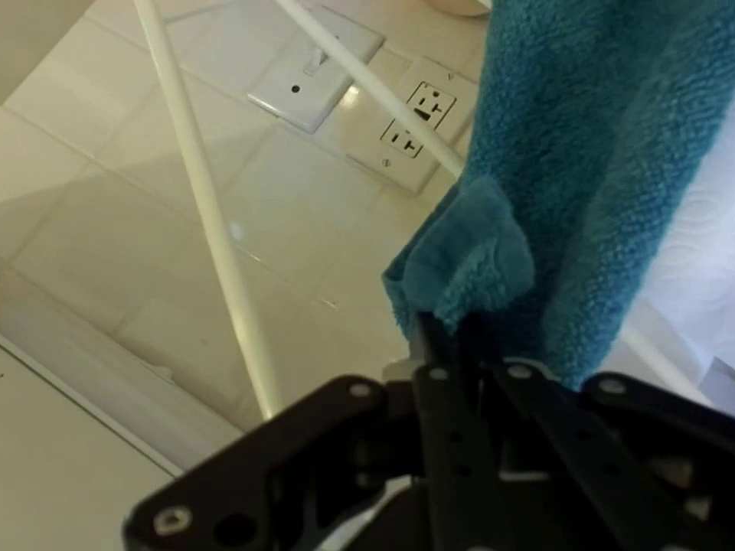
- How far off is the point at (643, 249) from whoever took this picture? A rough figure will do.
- Approx. 16cm.
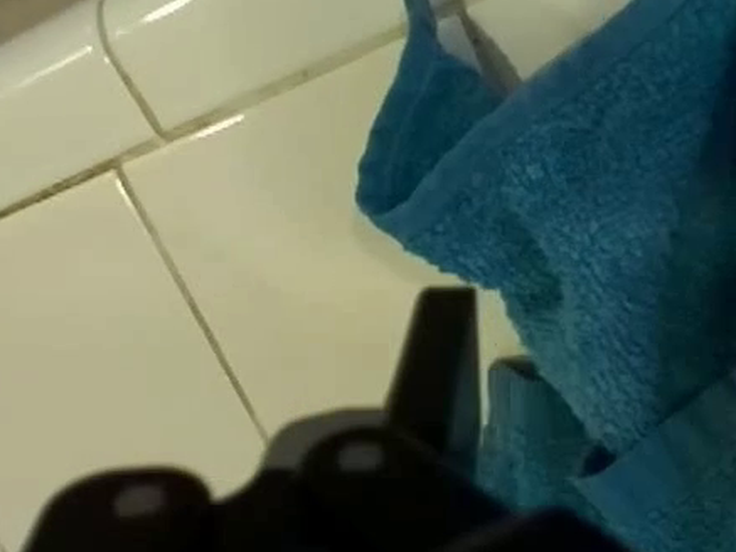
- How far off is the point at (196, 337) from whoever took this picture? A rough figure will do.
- Approx. 37cm.
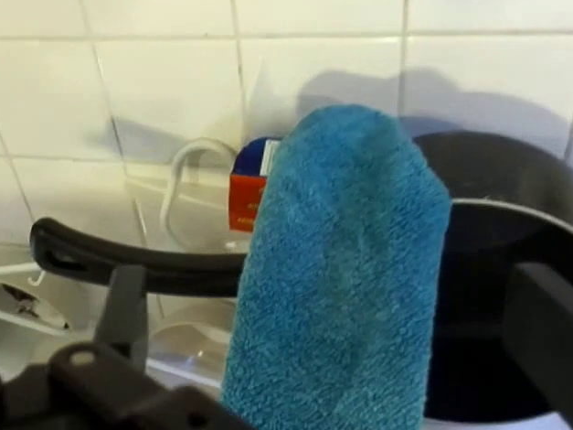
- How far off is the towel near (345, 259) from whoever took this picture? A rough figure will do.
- Approx. 31cm.
